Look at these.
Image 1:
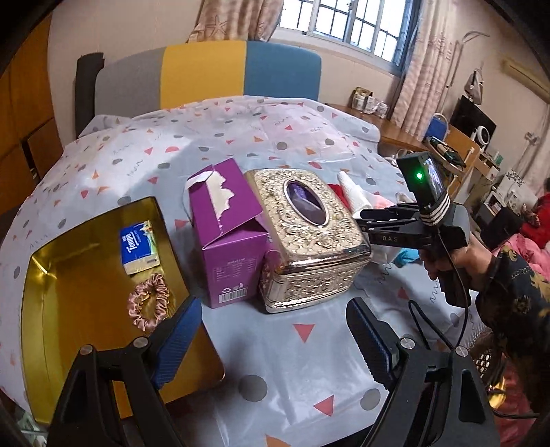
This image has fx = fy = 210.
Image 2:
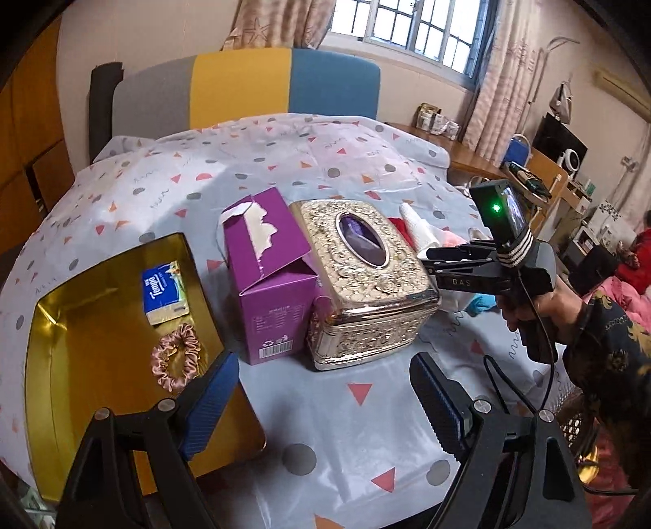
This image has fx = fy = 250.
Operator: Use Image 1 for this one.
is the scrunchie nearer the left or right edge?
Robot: Left
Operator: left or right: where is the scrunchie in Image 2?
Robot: Left
